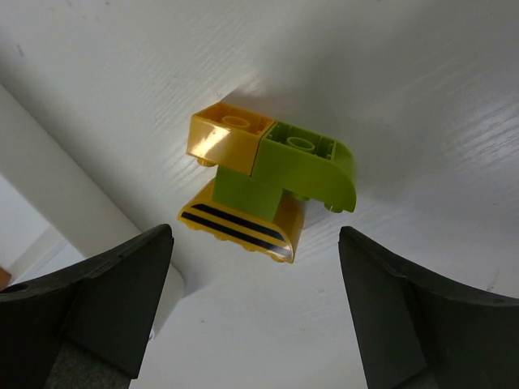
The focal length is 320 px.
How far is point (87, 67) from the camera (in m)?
0.173
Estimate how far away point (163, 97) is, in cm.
16.9
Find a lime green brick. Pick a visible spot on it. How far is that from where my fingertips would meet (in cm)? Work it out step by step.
Where the fingertips would meet: pixel (254, 233), depth ≈ 14.9 cm
Lime green brick: pixel (240, 192), depth ≈ 14.7 cm
Ahead = object depth − fingertip depth = 14.7 − 14.9 = -0.2 cm
Right of the fingertips ≈ -0.6 cm
Down from the fingertips ≈ -1.9 cm
Straight-line distance = √(ahead² + right² + down²) = √((-0.2)² + (-0.6)² + (-1.9)²) = 2.0 cm
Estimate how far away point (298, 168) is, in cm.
13.5
